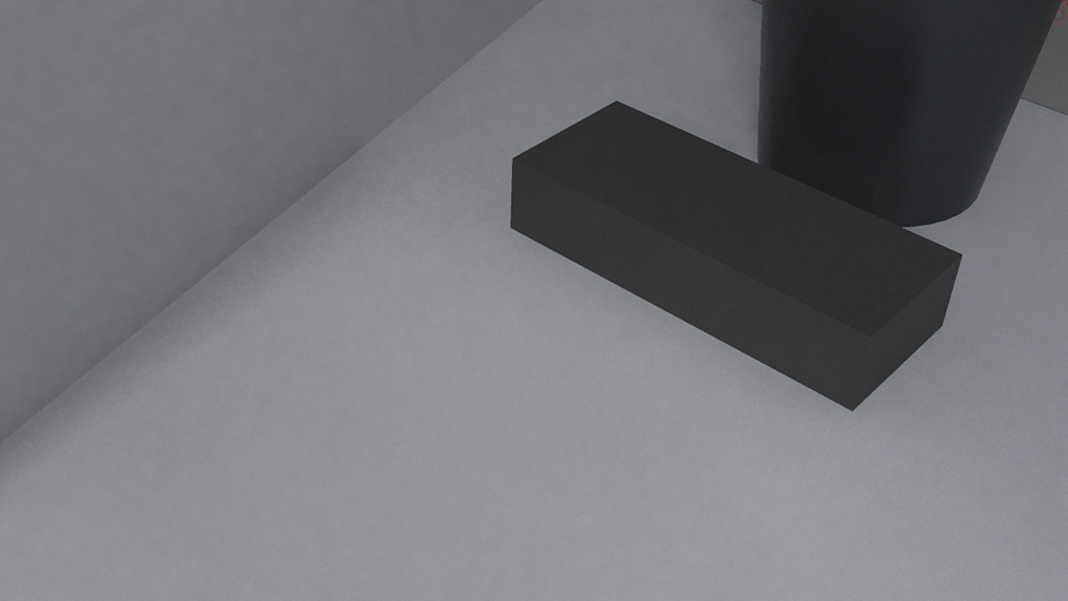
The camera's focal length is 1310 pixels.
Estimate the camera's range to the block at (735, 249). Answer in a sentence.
The block at (735, 249) sits about 10.8 in away.
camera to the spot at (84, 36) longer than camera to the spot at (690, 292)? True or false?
false
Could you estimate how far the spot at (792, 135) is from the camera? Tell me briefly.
12.4 in or so.
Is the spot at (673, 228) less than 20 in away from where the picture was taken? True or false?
true
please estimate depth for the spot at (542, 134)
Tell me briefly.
Depth: 13.7 in.
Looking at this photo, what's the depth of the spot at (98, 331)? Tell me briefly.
10.4 in from the camera.
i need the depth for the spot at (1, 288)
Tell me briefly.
9.3 in or so.
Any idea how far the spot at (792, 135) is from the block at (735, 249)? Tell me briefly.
Approximately 2.1 in.
